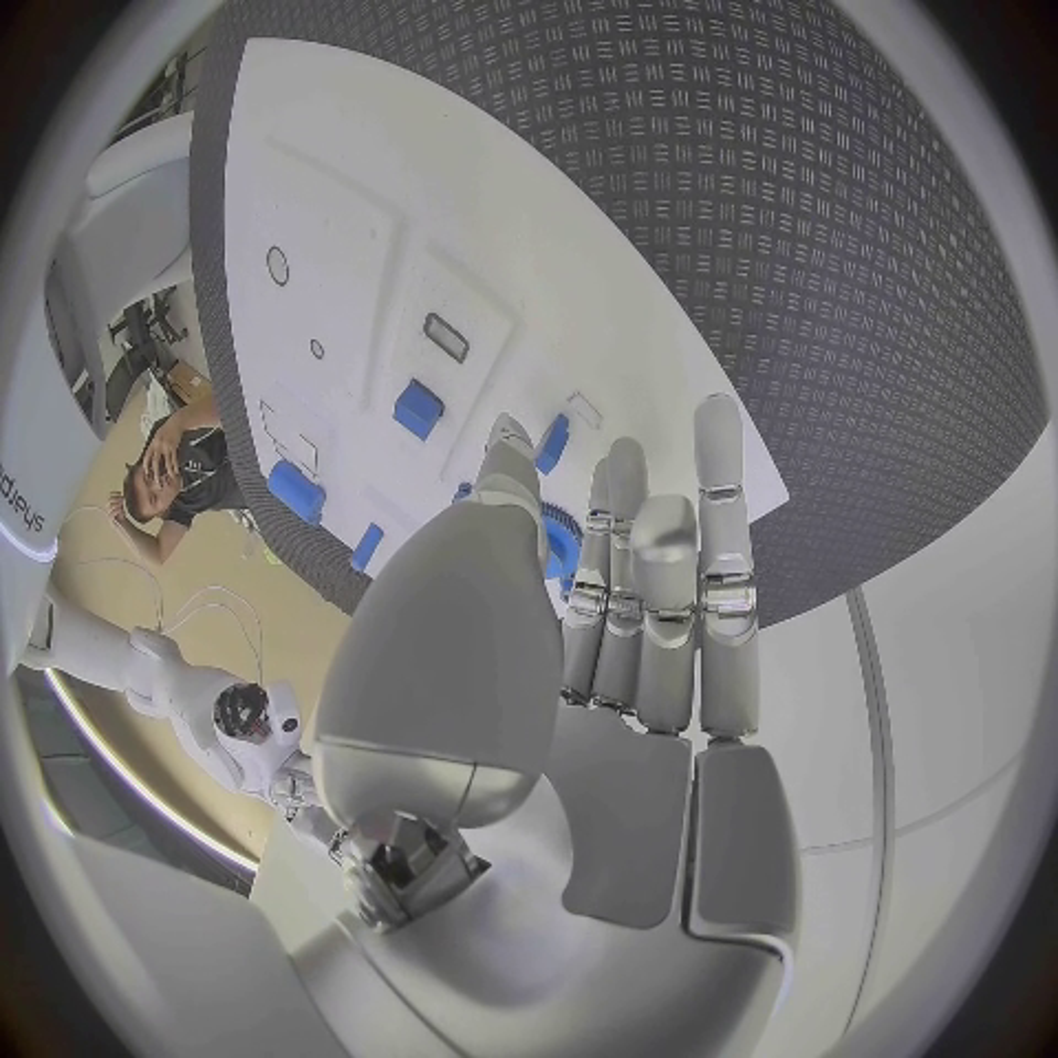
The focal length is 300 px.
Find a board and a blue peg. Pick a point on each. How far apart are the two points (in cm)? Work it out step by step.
Board: pixel (353, 245), depth ≈ 10.5 cm
Blue peg: pixel (422, 406), depth ≈ 14.7 cm
Offset in the image plane ≈ 6.5 cm
Depth offset = 14.7 − 10.5 = 4.2 cm
Straight-line distance = √(offset in the image plane² + depth offset²) = √(6.5² + 4.2²) = 7.7 cm
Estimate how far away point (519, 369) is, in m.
0.141
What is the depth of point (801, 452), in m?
0.123
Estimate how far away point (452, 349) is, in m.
0.133
